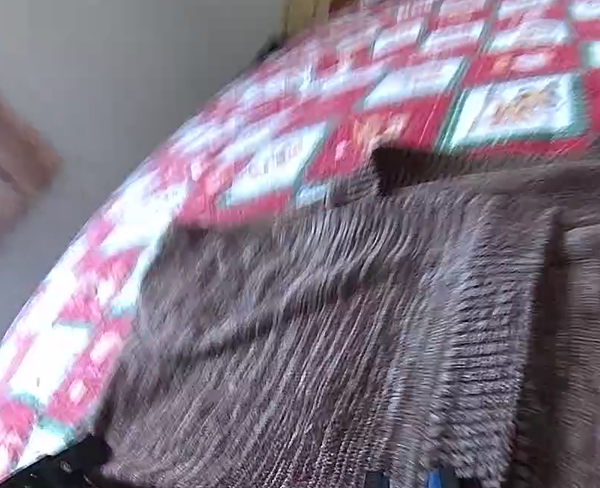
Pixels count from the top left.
> Can you tell how far the spot at pixel (275, 354) is from the camera?
180 millimeters
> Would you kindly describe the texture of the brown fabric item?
It has a ribbed, knitted texture with raised lines.
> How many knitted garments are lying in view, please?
There is one knitted garment in view.
> What is the distance between the spot seen at (482, 359) and the spot at pixel (311, 165), measured point to point?
222 millimeters
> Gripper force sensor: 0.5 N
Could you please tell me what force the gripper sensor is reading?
0.5 N
> What distance separates the spot seen at (482, 359) from the camera?
125 millimeters
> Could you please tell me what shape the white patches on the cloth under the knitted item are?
The white patches are roughly square or rectangular.
> Check whether the spot at pixel (435, 204) lies at a greater depth than the spot at pixel (542, 342). Reply YES or NO.
YES
